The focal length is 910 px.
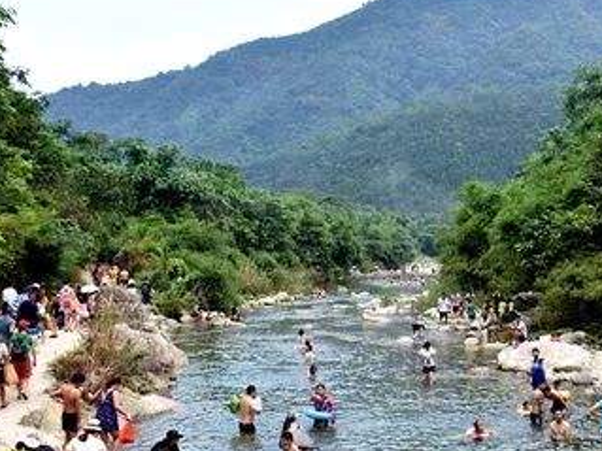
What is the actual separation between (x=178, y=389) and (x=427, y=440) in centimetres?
1171

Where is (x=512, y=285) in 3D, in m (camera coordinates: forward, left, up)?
(48.73, -11.47, -3.30)

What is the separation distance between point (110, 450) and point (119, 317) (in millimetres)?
12390

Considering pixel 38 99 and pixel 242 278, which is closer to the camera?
pixel 38 99

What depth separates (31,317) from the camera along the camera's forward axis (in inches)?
1176

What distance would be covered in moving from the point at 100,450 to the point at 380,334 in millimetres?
34573

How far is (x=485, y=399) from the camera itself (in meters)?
28.7

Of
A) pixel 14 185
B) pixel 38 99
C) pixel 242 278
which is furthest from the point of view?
pixel 242 278

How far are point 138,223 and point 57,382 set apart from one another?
44.5m

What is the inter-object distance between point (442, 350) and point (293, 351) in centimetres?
694

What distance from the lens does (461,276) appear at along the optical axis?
59669 millimetres

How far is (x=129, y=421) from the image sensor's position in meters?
23.7

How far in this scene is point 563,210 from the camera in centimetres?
4551

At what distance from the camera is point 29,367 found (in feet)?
82.2

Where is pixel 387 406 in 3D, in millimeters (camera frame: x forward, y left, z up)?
(28351, -2709, -5635)

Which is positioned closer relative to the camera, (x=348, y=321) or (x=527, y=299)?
(x=527, y=299)

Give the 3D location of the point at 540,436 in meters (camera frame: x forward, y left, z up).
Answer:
(22.87, -6.12, -5.42)

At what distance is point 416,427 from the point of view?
2503cm

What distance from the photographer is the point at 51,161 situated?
59.1 metres

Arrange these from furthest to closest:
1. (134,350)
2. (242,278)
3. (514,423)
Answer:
(242,278) → (134,350) → (514,423)

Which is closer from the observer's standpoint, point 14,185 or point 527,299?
point 14,185

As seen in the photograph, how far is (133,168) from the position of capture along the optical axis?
8087cm

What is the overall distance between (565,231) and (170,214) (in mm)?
43107
